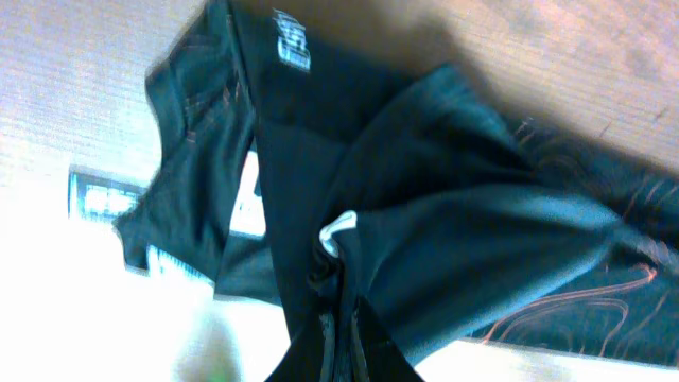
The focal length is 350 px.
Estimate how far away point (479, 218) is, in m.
0.202
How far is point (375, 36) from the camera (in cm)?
18.5
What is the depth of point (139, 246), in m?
0.212
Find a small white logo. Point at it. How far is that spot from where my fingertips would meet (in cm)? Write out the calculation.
Where the fingertips would meet: pixel (339, 313), depth ≈ 9.5 cm
Small white logo: pixel (293, 52), depth ≈ 17.6 cm
Ahead = object depth - fingertip depth = 17.6 - 9.5 = 8.1 cm
Right of the fingertips ≈ -2.4 cm
Down from the fingertips ≈ -10.5 cm
Distance = √(ahead² + right² + down²) = √(8.1² + (-2.4)² + (-10.5)²) = 13.5 cm
